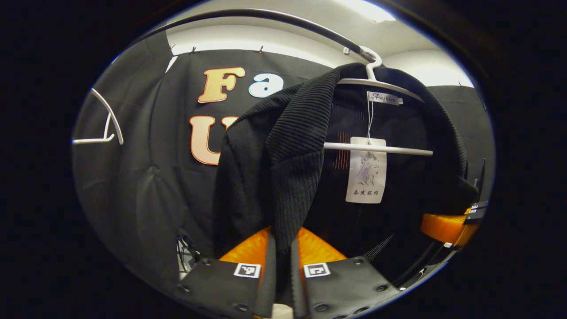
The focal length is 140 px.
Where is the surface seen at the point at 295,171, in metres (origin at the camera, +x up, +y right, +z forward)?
(-0.009, 0.009, 0.106)

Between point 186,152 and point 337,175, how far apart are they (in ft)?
2.540

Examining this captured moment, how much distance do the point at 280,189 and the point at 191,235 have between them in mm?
1021

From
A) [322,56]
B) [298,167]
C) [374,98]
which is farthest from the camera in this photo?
[322,56]

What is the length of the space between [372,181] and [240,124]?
0.538ft

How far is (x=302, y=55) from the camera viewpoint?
86.4 cm

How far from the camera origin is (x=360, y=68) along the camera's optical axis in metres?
0.121

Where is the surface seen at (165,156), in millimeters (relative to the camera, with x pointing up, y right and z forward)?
(34, -661, 598)

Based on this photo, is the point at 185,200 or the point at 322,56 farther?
the point at 322,56

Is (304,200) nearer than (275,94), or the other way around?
(304,200)

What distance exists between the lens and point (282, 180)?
0.109 meters

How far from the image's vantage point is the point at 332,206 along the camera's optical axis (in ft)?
0.523

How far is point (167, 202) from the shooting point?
22.92 inches

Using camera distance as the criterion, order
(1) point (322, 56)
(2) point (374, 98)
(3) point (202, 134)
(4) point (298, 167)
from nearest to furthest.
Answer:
(4) point (298, 167) → (2) point (374, 98) → (3) point (202, 134) → (1) point (322, 56)

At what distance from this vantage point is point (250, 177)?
0.139 m

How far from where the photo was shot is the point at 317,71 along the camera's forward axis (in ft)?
2.886

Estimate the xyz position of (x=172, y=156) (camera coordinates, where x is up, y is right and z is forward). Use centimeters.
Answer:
(3.1, -62.8, 63.1)

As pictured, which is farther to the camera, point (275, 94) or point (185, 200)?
point (185, 200)

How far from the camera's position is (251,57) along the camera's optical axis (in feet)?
2.447

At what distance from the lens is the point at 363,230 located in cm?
15.0

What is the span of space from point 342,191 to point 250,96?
788 millimetres

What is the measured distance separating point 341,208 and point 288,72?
1.008 meters

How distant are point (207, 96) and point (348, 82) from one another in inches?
31.17
